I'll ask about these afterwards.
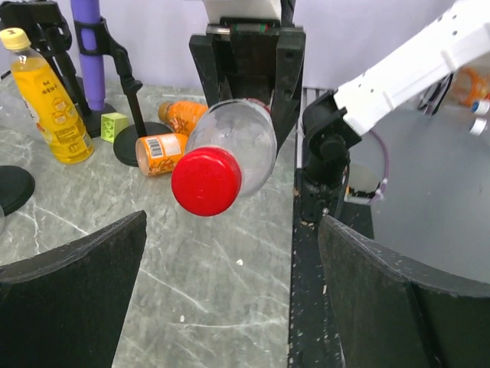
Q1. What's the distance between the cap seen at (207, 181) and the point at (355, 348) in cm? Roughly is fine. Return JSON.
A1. {"answer_cm": 8}

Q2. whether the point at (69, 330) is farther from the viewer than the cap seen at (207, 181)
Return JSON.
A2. {"answer": false}

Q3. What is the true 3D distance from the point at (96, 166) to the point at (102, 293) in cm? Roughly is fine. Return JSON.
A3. {"answer_cm": 49}

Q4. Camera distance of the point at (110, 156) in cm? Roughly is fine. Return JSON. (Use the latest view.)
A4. {"answer_cm": 55}

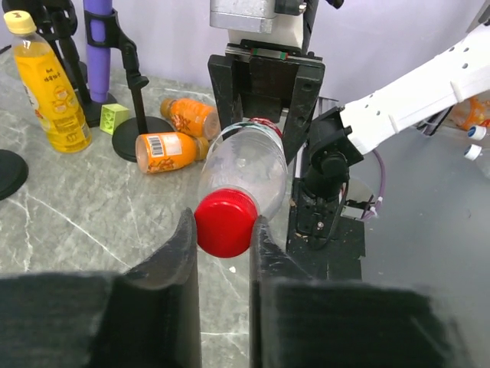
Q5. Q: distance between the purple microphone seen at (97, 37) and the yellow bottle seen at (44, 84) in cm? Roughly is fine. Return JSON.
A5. {"answer_cm": 11}

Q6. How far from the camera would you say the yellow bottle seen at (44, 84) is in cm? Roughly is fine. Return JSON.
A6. {"answer_cm": 43}

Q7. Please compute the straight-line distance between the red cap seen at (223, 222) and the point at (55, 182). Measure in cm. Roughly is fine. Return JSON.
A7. {"answer_cm": 46}

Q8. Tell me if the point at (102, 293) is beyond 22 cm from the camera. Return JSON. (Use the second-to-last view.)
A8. {"answer": false}

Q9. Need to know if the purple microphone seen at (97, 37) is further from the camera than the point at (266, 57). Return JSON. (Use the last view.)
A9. {"answer": true}

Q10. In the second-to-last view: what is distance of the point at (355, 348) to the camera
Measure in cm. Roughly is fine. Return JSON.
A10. {"answer_cm": 10}

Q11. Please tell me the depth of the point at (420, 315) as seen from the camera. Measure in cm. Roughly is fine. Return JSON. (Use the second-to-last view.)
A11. {"answer_cm": 6}

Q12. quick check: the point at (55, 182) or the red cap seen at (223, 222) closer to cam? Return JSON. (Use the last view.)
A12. {"answer": "red cap seen at (223, 222)"}

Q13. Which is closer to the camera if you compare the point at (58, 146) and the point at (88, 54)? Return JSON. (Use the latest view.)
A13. {"answer": "point at (88, 54)"}

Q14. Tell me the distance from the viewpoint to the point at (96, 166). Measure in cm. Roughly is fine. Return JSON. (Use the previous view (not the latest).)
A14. {"answer_cm": 54}

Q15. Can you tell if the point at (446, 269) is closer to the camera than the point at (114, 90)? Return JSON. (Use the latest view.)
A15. {"answer": true}

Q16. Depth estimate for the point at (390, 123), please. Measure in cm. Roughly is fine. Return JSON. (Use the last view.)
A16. {"answer_cm": 39}

